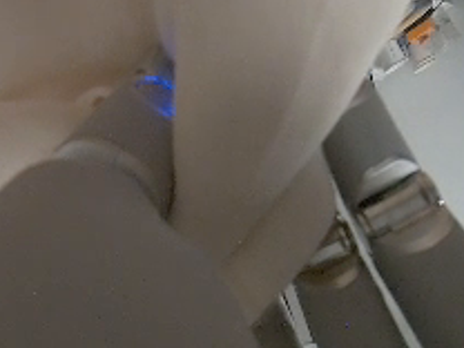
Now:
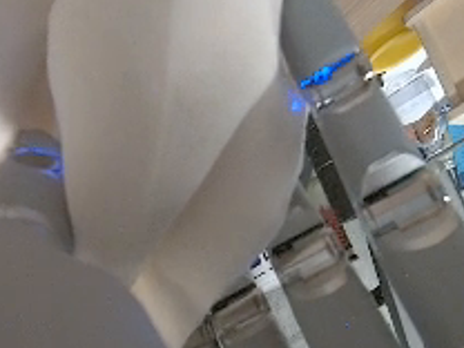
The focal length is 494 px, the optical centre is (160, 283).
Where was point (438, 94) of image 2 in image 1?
hidden
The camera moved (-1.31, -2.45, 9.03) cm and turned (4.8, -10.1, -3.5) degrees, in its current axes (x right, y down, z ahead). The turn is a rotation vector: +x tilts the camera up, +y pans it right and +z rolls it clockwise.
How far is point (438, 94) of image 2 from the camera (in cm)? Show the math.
Match in image 1: hidden, so can't triangulate
Depth: about 92.1 cm
